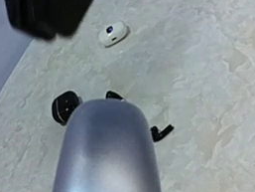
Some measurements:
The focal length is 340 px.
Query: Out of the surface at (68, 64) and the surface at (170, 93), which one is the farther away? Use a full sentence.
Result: Comparing the surface at (170, 93) and the surface at (68, 64), the more distant object is the surface at (68, 64).
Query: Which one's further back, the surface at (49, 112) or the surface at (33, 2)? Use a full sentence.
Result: Of the surface at (49, 112) and the surface at (33, 2), the camera is farther from the surface at (49, 112).
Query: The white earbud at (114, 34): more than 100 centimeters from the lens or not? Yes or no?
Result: No.
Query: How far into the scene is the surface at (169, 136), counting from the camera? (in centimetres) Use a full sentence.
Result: In camera coordinates, the surface at (169, 136) has a depth of 38.2 centimeters.
